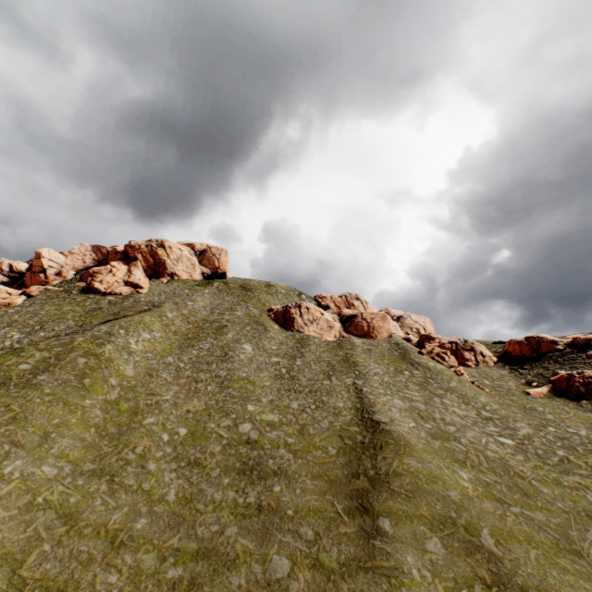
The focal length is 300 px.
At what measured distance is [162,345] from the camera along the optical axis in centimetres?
4166

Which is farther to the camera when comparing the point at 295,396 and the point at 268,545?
the point at 295,396

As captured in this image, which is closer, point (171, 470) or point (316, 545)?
point (316, 545)

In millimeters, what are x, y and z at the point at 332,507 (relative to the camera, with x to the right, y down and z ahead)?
(2394, 13846, 19391)

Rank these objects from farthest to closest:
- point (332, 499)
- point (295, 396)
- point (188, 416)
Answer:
point (295, 396) → point (188, 416) → point (332, 499)

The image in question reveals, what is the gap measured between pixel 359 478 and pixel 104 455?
19555mm

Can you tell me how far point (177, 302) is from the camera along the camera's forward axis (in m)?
59.9

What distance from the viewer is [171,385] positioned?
33.8 meters

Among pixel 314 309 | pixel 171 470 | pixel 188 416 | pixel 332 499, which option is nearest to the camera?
pixel 332 499

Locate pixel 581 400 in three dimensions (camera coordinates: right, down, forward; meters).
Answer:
(35.01, 12.77, 36.31)

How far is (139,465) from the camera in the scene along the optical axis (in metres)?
22.7

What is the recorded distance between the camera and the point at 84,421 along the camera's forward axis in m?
25.3

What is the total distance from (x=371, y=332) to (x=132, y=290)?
5103cm

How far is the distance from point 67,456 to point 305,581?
744 inches

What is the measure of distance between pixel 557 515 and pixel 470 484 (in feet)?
16.6

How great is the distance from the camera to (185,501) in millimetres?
20125

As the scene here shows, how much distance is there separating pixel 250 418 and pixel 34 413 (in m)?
17.6

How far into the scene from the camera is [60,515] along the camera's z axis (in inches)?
704

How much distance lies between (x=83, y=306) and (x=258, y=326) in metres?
33.7

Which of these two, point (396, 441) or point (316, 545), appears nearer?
point (316, 545)

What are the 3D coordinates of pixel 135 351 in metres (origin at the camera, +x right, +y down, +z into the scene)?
(-20.08, 7.00, 37.03)

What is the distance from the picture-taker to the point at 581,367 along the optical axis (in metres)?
41.8

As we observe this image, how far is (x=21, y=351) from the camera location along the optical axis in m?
31.6
